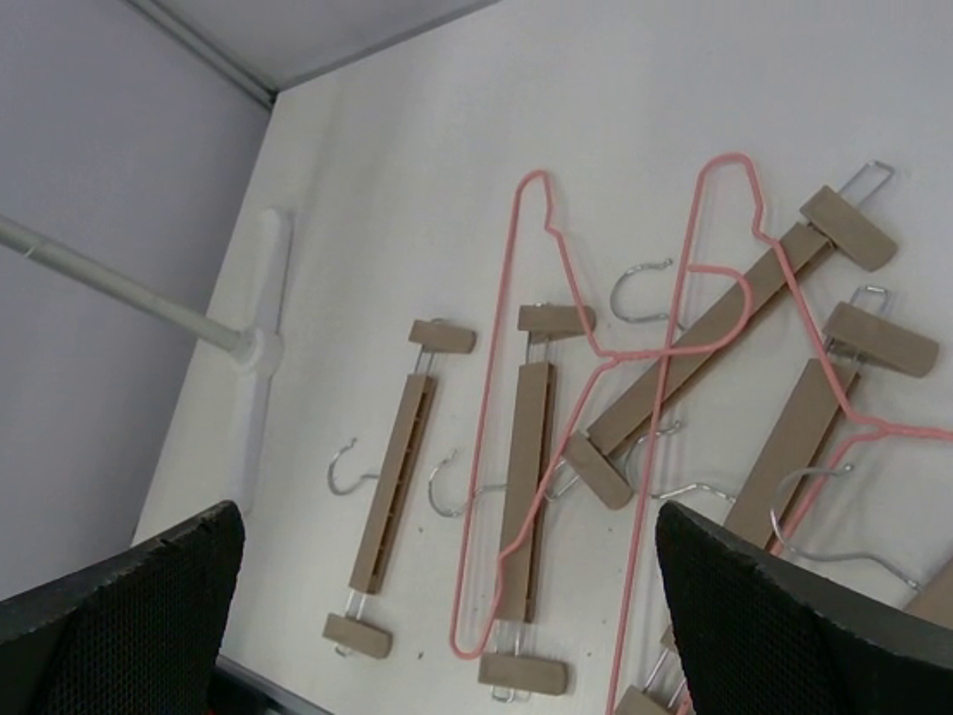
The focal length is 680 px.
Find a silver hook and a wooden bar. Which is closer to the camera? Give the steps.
Silver hook: at (802, 472), depth: about 35.8 cm
Wooden bar: at (412, 417), depth: about 56.7 cm
Depths: 35.8 < 56.7
Closer: silver hook
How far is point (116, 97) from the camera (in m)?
0.839
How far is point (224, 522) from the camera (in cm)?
13.7
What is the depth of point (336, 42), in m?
0.856
